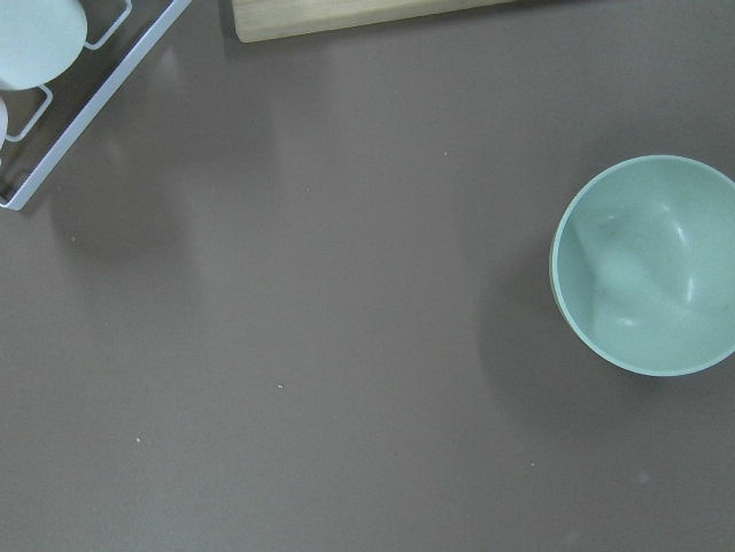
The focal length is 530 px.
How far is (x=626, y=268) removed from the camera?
1.266 ft

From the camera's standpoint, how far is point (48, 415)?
0.390 meters

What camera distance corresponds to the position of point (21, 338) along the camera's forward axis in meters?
0.392

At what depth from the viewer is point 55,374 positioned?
39.0cm

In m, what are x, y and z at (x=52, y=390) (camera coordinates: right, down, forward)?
(-0.231, 0.081, 0.390)

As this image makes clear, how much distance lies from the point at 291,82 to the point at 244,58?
0.130ft

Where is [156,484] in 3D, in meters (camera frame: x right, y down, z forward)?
(-0.153, 0.149, 0.386)

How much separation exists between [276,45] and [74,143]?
6.54 inches

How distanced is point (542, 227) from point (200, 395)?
0.907ft

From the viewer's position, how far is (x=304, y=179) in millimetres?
391

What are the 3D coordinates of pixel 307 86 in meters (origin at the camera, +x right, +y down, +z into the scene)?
(-0.045, -0.141, 0.393)

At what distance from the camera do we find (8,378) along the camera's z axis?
1.283 feet

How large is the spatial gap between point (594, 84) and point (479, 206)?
12.3 cm

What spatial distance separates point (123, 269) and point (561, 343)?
12.70 inches

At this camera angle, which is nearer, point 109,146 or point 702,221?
point 702,221

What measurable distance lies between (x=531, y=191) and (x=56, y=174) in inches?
13.74

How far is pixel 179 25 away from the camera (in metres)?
0.396

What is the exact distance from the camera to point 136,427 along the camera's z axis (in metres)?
0.388

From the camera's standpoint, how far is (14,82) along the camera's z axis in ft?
0.983

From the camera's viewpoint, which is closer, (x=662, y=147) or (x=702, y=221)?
(x=702, y=221)
